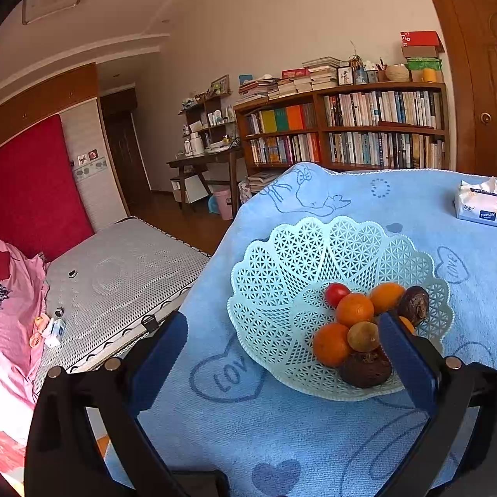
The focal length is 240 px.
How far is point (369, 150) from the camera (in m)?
1.337
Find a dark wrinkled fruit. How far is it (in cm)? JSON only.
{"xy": [414, 304], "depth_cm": 18.7}
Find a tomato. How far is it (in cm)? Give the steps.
Position in the image: (336, 292)
Edges: (326, 302), (343, 284)
Size in the image = sqrt((343 - 326)^2 + (302 - 284)^2) = 25 px
Physical size ≈ 2.5 cm
Depth = focal length * physical size / size in the image = 240 * 2.5 / 25 = 24.0 cm
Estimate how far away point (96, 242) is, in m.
1.588
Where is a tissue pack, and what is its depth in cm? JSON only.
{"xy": [482, 203], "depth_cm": 32.2}
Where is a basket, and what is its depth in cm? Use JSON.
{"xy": [278, 308], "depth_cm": 24.7}
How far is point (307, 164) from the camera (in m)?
0.484
